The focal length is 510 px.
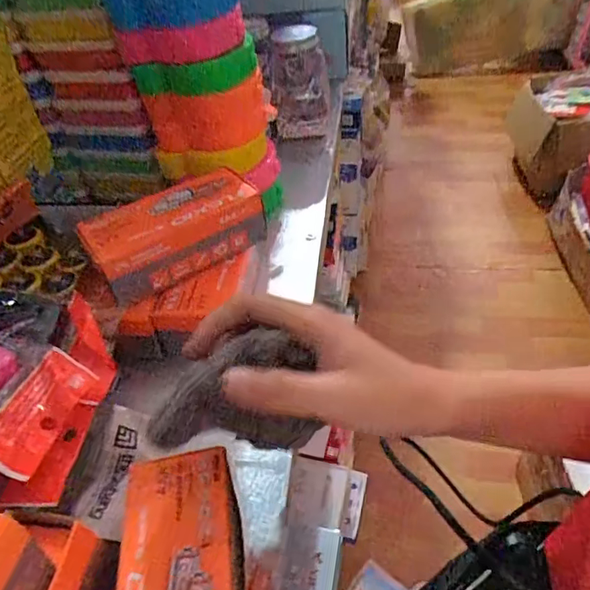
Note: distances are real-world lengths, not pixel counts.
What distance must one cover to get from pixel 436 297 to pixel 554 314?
14.76 inches

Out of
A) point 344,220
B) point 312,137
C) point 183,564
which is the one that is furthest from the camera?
point 344,220

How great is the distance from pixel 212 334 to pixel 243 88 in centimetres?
28.6

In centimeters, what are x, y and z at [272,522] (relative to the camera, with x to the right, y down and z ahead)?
(-1.3, 13.3, 29.9)

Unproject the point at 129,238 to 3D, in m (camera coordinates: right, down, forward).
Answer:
(-0.118, -0.040, 0.363)

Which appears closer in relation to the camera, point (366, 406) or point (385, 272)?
point (366, 406)

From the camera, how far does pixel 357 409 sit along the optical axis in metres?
0.250

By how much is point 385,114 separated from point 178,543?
8.227ft

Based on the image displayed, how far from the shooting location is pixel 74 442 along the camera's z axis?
0.909ft

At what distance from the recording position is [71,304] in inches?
12.44

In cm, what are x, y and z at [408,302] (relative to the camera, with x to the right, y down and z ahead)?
(37.7, 2.6, 169.5)

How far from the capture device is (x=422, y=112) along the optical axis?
8.872 ft

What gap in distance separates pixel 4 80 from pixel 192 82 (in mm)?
171

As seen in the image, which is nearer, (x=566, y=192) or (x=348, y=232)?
(x=348, y=232)

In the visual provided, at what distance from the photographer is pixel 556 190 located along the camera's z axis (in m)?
2.015

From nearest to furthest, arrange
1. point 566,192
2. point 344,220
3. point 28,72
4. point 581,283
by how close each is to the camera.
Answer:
point 28,72, point 344,220, point 581,283, point 566,192

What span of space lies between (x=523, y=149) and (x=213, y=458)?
274.1 cm

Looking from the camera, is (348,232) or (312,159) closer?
(312,159)

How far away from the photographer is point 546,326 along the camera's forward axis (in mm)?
1633

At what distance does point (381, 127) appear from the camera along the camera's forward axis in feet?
7.994

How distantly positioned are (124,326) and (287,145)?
0.359 meters

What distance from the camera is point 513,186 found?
254.8 cm

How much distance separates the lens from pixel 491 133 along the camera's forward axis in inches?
102.08
